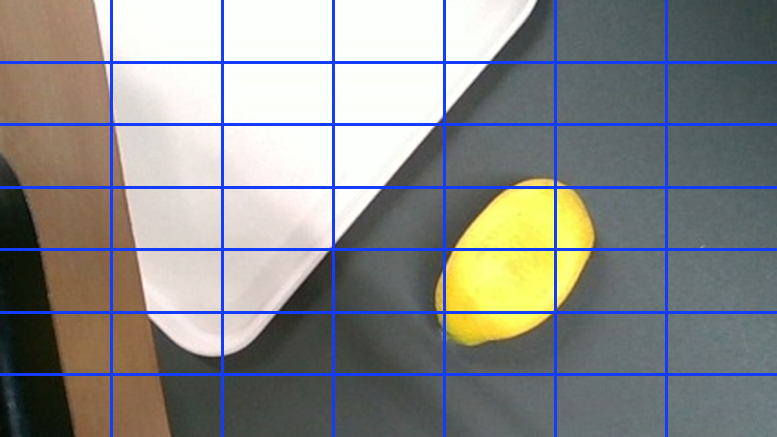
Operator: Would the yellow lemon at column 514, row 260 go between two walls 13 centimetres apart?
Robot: Yes.
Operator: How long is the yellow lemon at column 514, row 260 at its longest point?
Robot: Roughly 8.5 centimetres.
